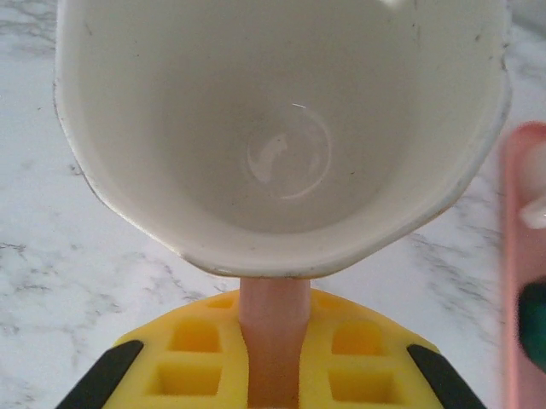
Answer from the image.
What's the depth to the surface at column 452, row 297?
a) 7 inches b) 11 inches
b) 11 inches
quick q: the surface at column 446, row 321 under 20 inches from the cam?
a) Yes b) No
a) Yes
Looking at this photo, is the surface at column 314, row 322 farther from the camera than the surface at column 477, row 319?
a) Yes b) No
b) No
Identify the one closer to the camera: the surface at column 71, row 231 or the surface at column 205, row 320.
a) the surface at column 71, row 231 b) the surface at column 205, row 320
b) the surface at column 205, row 320
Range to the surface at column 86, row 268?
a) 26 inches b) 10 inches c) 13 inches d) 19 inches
b) 10 inches
